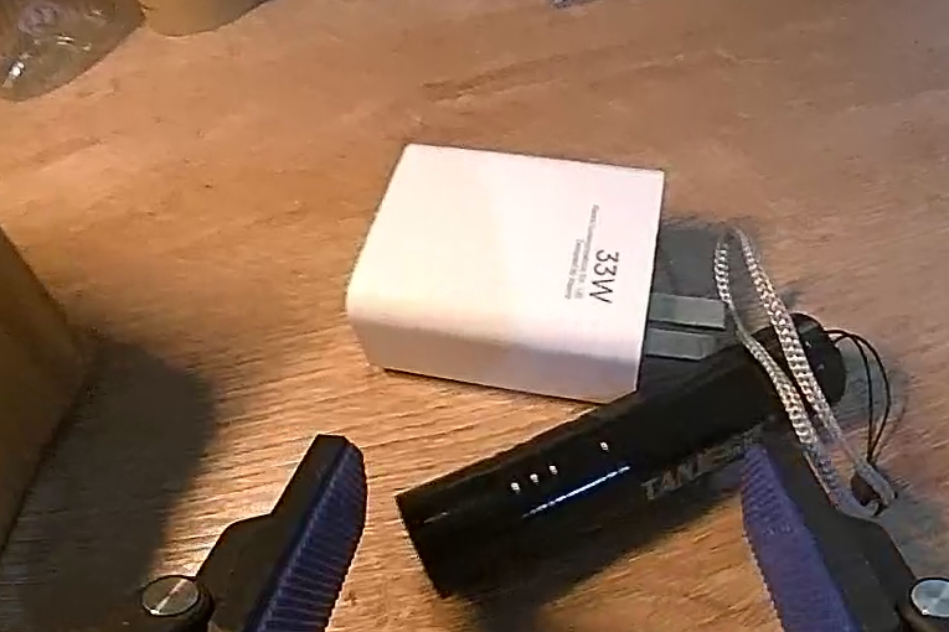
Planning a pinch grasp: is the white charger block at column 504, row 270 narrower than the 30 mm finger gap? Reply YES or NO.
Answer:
NO
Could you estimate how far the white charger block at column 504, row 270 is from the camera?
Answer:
14.3 cm
